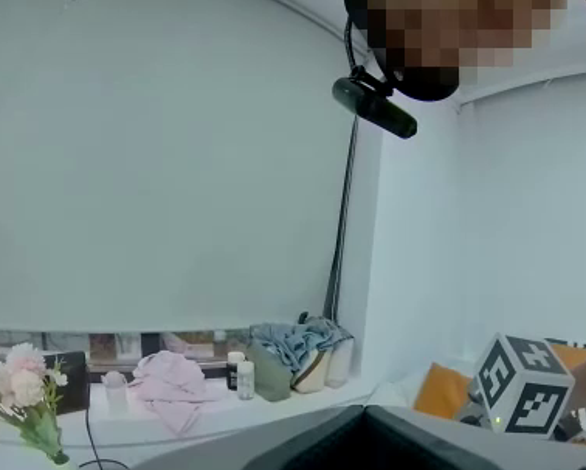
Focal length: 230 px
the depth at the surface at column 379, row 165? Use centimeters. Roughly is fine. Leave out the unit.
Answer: 125
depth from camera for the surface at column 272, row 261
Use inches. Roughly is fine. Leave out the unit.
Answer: 47
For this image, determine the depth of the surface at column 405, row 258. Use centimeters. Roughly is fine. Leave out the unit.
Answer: 126
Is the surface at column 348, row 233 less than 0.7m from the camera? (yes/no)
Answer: No
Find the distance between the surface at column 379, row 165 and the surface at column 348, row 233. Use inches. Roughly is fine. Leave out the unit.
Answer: 17
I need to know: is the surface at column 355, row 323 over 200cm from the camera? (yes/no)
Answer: No
